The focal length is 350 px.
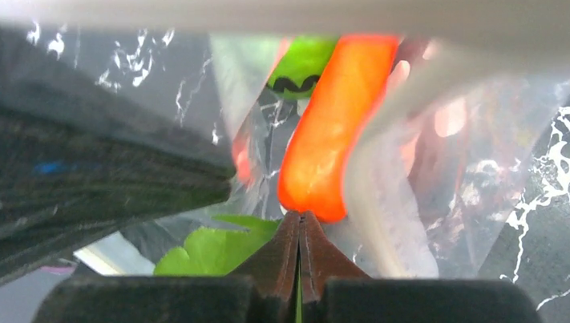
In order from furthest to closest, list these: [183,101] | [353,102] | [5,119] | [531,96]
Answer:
[183,101] → [531,96] → [353,102] → [5,119]

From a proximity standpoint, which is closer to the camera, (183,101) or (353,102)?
(353,102)

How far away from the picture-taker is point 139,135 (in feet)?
0.240

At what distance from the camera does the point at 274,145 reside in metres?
0.301

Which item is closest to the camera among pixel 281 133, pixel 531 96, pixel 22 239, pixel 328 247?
pixel 22 239

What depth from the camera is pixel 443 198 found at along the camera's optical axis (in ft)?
0.828

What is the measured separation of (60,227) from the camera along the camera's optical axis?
8.0 centimetres

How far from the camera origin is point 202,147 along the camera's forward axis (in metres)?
0.090

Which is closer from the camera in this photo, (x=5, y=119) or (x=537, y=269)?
(x=5, y=119)

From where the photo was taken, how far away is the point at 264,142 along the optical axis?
30.5 cm

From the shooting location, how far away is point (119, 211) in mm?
82

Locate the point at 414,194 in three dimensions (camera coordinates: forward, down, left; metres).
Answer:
(0.260, 0.025, -0.100)

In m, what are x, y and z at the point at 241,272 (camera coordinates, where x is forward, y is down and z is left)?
(0.083, 0.027, 0.010)

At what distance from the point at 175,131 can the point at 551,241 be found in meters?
0.262

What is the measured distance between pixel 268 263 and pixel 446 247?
8.33 inches

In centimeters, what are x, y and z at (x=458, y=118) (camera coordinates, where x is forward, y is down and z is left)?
(24.6, -3.1, -12.6)

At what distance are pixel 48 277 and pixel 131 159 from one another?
456 millimetres

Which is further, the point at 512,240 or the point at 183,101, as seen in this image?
the point at 183,101

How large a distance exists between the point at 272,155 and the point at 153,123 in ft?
0.738

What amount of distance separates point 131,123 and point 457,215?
24.3 cm

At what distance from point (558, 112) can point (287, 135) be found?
19.6 cm

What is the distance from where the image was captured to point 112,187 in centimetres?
7.0

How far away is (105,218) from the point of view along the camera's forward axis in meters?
0.084
